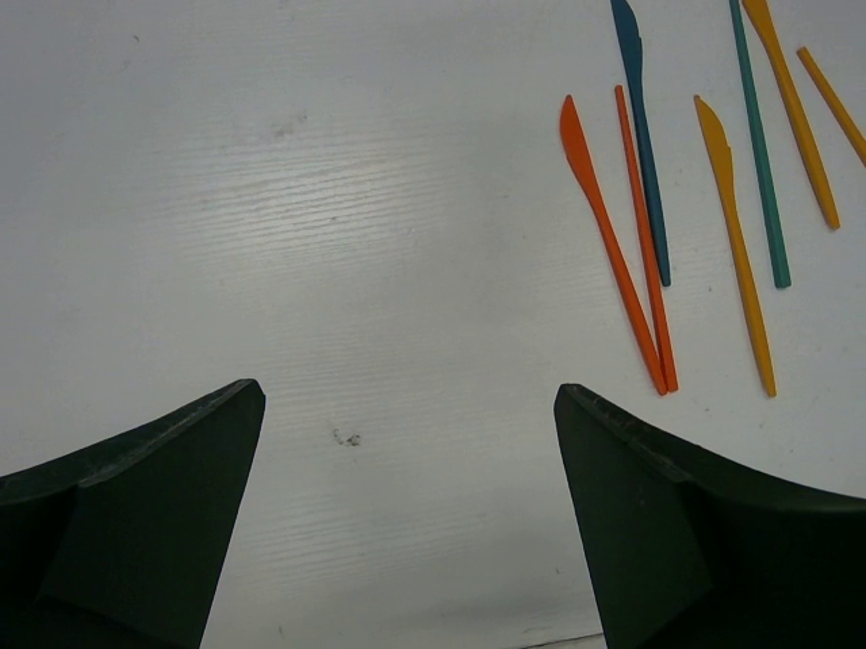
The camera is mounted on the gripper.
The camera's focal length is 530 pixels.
To drag a selection box from the center of the blue knife at x=639, y=135 to the center of the yellow knife at x=738, y=258 in top-origin pixel coordinates, would the y displacement be negative or positive?
Answer:
positive
Which direction, right or left, would the orange knife at x=616, y=258 travel in this view if relocated farther from the gripper on the same side?
Answer:
right
If the gripper needs to reach the yellow knife at x=738, y=258, does it go left or right from the camera's viewpoint?
Answer:
right
